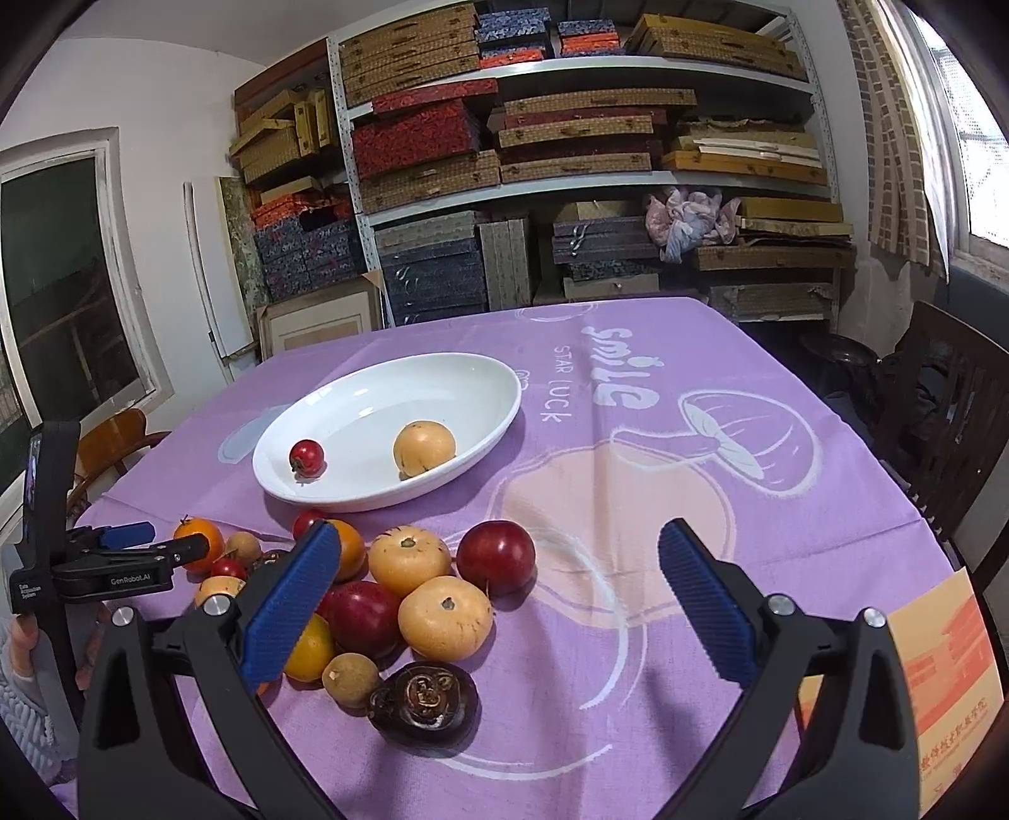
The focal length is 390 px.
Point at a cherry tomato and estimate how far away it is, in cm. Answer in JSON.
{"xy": [307, 456], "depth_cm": 30.0}
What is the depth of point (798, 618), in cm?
5.4
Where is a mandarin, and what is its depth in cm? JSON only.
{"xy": [212, 529], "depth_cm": 23.1}
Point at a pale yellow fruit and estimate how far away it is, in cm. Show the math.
Pixel: (424, 448)
Opposite edges: (393, 456), (453, 435)
Size in the image = √((453 − 393)² + (456 − 435)²) = 64 px
Real size ≈ 4.7 cm
Depth = focal length × real size ÷ size in the image = 390 × 4.7 ÷ 64 = 28.6 cm
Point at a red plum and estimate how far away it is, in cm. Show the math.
Pixel: (495, 556)
Opposite edges: (456, 563), (536, 556)
Size in the image = √((536 − 456)² + (563 − 556)²) = 80 px
Real size ≈ 4.0 cm
Depth = focal length × real size ÷ size in the image = 390 × 4.0 ÷ 80 = 19.5 cm
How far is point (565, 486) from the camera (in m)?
0.263
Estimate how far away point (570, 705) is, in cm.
13.0
